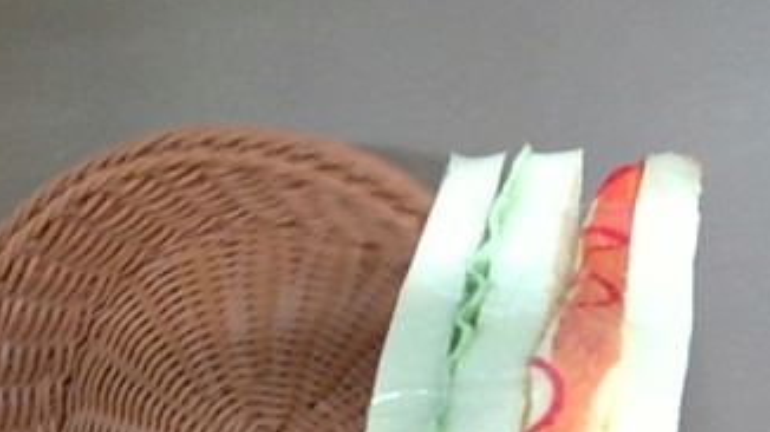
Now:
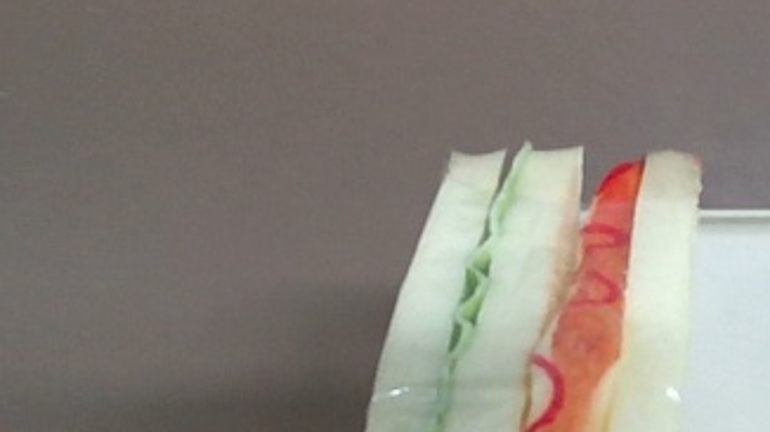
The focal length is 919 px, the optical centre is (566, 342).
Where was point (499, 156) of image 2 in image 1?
moved
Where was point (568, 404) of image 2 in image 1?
moved
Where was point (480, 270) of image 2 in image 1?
moved
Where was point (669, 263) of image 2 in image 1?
moved
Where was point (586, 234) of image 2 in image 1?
moved
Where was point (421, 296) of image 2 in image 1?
moved
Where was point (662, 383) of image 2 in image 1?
moved
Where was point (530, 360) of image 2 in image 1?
moved
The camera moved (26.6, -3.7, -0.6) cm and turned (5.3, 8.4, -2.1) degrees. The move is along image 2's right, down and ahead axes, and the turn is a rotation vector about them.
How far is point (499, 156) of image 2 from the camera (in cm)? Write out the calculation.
In image 1: it moved, so can't triangulate
Depth by eye ≈ 18.5 cm
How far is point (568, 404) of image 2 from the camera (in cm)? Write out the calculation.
In image 1: it moved, so can't triangulate
Depth by eye ≈ 13.9 cm
